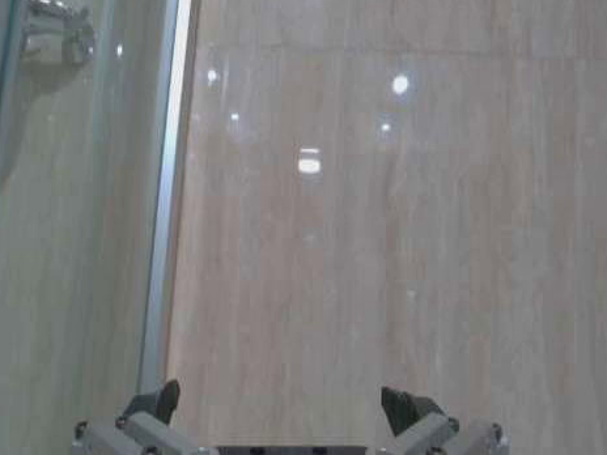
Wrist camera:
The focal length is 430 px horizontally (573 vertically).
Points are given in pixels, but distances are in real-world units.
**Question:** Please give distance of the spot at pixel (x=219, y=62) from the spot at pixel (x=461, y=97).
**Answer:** 38.1 cm

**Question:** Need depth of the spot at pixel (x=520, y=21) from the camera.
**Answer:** 71.6 cm

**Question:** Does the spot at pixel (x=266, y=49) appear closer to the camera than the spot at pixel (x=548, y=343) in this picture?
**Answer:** no

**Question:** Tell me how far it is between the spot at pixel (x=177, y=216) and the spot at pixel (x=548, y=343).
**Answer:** 52.9 cm

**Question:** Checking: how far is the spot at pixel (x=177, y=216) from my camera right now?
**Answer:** 62.1 cm

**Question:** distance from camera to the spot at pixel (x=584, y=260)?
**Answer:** 62.0 cm

